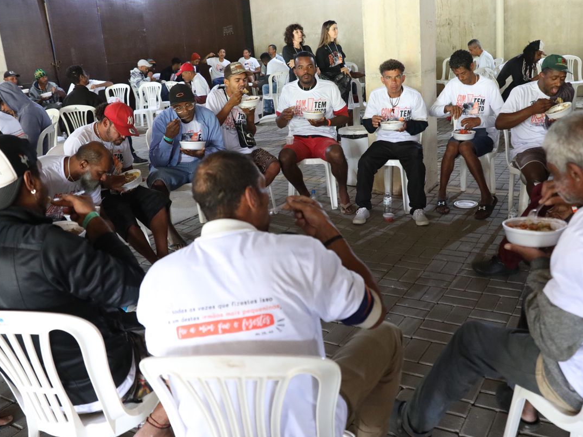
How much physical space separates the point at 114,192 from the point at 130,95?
22.5 ft

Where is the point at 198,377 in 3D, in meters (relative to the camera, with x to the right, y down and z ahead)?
(-0.22, 0.38, 1.31)

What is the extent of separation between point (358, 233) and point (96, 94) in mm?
4390

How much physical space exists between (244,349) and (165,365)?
0.20 metres

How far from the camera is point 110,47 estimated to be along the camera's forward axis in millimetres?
13076

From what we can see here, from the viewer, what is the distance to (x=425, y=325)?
9.79 ft

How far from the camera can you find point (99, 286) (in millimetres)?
1787

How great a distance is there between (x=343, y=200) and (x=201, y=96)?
14.3ft

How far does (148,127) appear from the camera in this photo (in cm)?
958

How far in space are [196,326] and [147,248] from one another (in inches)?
103

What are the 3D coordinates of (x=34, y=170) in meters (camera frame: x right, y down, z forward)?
(-0.90, -0.17, 1.94)

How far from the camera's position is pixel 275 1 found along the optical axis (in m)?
15.4

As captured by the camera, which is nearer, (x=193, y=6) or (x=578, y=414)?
(x=578, y=414)

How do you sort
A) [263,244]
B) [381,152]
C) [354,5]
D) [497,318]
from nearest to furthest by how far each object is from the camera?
[263,244], [497,318], [381,152], [354,5]

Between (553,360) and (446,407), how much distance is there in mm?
527

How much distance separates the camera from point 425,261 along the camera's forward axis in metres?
3.80

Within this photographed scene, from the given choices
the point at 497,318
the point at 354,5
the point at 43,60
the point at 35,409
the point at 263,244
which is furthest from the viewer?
the point at 354,5

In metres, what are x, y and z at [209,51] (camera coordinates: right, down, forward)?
(-2.32, -4.73, 15.45)

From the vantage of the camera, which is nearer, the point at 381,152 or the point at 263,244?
the point at 263,244

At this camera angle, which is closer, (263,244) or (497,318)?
(263,244)

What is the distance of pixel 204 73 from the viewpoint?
39.2 feet

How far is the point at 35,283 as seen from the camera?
1.71 m

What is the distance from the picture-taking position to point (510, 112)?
4389 mm
